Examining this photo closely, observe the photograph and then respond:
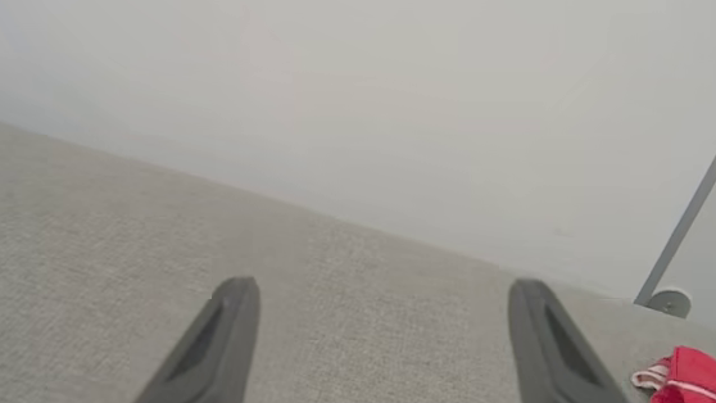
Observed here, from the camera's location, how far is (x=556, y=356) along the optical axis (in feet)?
0.292

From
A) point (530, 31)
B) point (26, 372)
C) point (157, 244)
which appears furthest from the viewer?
point (530, 31)

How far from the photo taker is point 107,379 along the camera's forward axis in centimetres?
26.9

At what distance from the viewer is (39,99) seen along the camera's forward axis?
61.8cm

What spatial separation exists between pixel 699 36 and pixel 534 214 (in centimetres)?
20.6

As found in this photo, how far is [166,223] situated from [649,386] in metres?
0.289

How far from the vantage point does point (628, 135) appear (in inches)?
21.39

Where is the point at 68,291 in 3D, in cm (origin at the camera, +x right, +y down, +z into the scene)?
(-13.8, 4.3, 30.7)

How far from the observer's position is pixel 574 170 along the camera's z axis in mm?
566

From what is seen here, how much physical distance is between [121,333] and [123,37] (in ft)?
1.201

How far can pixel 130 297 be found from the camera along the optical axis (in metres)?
0.314

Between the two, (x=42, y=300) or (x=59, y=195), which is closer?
(x=42, y=300)

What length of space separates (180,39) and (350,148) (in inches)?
7.13

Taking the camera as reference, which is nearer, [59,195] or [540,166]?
[59,195]

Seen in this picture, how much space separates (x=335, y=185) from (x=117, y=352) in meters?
0.349

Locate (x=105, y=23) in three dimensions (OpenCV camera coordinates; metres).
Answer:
(-0.227, -0.160, 0.570)

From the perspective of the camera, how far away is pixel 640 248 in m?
0.594

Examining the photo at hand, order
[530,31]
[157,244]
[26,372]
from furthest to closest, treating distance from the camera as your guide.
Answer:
[530,31], [157,244], [26,372]

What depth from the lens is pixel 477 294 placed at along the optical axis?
38.8 centimetres

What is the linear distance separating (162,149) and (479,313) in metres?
0.378

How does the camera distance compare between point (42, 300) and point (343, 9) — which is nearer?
point (42, 300)

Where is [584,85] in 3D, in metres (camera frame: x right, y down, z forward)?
(0.192, -0.098, 0.529)

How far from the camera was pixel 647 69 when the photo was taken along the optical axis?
51.5 centimetres
